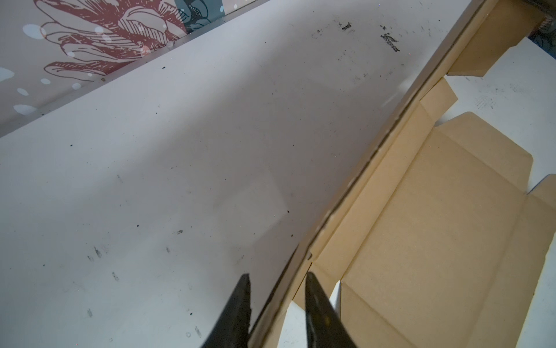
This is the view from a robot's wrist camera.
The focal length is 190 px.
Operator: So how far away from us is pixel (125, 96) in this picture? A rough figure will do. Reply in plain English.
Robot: The estimated depth of pixel (125, 96) from the camera is 31cm.
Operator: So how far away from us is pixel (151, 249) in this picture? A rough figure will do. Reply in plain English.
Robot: The estimated depth of pixel (151, 249) from the camera is 25cm.
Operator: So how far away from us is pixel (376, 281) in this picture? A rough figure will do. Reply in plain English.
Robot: The estimated depth of pixel (376, 281) from the camera is 25cm.
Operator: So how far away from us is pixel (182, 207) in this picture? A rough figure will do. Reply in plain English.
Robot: The estimated depth of pixel (182, 207) from the camera is 27cm.
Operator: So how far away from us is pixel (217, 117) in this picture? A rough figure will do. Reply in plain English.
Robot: The estimated depth of pixel (217, 117) from the camera is 31cm.
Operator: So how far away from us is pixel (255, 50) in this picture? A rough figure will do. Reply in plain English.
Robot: The estimated depth of pixel (255, 50) from the camera is 36cm.
